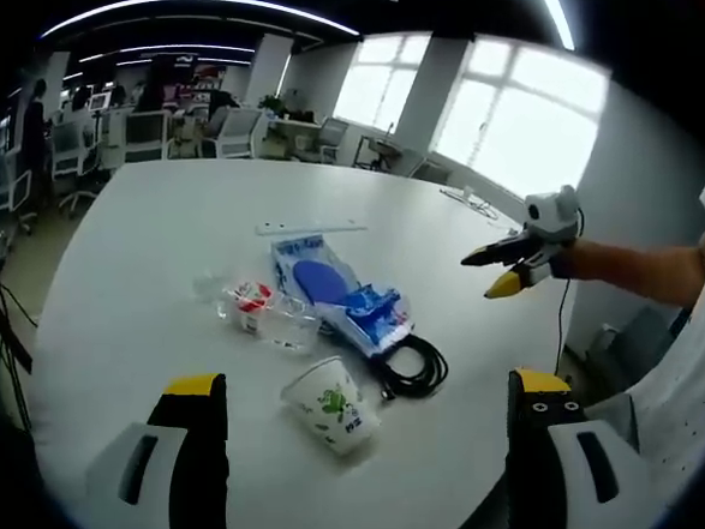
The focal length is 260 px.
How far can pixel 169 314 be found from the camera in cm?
26.7

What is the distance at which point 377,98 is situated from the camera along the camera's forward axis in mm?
3294

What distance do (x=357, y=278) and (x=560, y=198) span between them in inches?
13.56

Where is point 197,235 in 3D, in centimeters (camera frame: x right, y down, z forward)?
(-30.1, -5.5, 42.2)

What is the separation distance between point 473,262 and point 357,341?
232 millimetres

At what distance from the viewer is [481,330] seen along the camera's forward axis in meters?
0.430

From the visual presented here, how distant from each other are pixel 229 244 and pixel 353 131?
12.351 ft

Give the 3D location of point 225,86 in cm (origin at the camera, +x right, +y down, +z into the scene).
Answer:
(-303.4, -409.8, 424.6)

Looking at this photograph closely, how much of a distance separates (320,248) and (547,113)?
8.657ft

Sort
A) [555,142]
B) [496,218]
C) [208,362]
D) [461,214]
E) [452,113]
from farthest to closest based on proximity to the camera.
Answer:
[452,113], [555,142], [496,218], [461,214], [208,362]

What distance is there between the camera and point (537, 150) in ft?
5.784

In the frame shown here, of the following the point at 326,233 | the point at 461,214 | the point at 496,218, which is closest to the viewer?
the point at 326,233

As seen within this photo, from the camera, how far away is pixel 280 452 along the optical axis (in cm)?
18.5

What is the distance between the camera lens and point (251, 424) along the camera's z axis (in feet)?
0.659

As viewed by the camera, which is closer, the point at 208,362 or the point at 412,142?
the point at 208,362

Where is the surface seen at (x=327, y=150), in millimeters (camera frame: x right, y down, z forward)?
(-318, -1376, 2836)

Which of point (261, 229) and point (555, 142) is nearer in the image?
point (261, 229)

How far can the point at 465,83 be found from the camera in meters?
2.182

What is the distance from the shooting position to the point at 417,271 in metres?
0.546

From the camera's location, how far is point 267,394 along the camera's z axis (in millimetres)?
236

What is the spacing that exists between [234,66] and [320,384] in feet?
21.989

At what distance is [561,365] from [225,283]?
243.1 cm

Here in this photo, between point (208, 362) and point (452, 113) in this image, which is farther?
point (452, 113)
